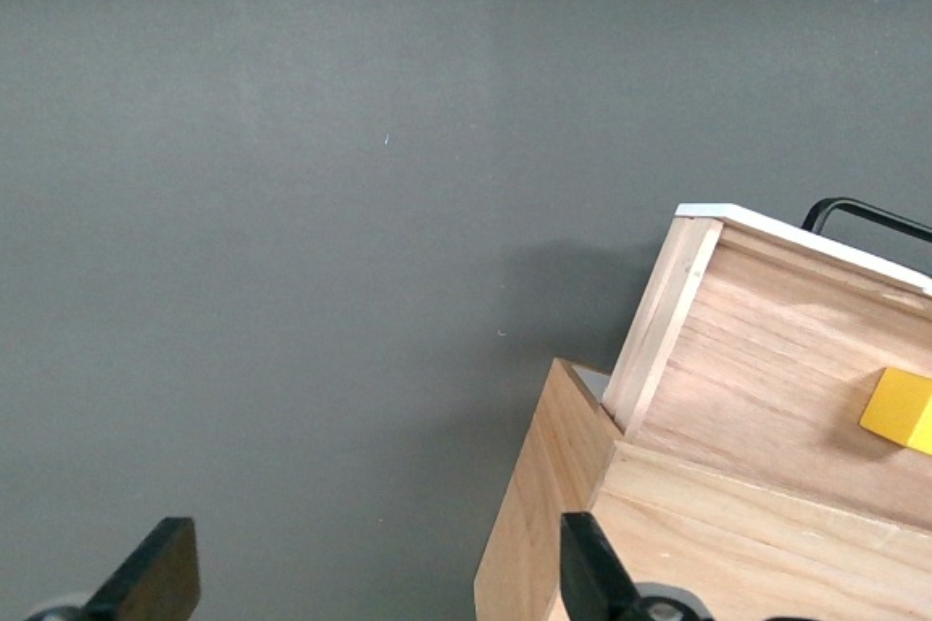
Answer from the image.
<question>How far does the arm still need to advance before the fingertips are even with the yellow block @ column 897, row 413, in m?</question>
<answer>Approximately 0.269 m.</answer>
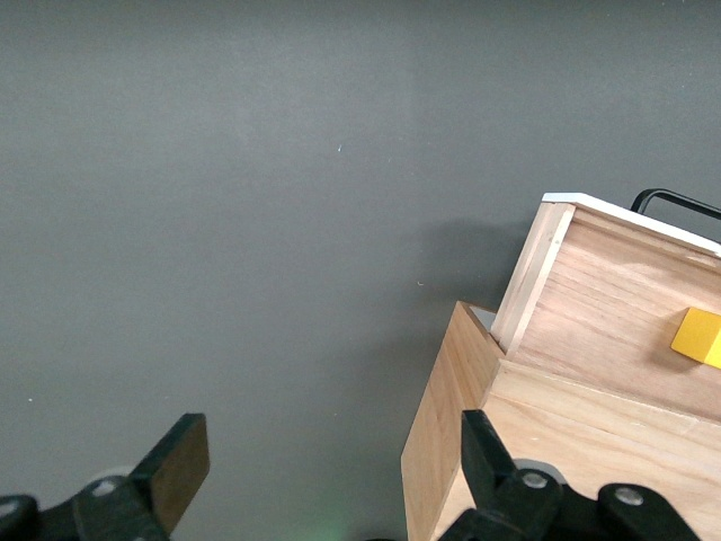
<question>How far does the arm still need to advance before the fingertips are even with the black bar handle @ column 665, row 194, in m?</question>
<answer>Approximately 0.266 m.</answer>
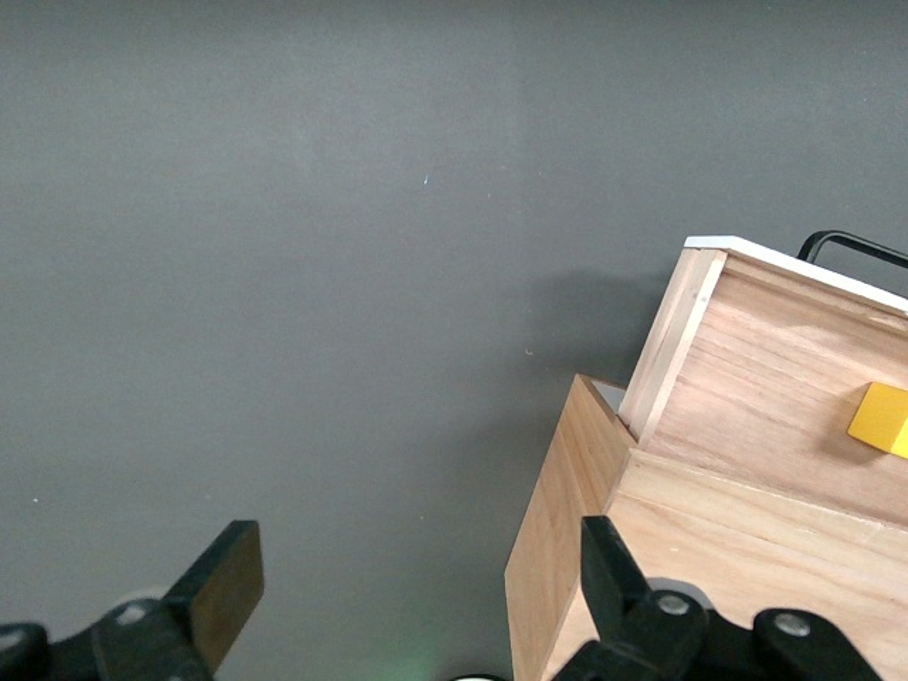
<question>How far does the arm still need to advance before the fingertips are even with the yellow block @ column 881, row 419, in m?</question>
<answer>Approximately 0.265 m.</answer>
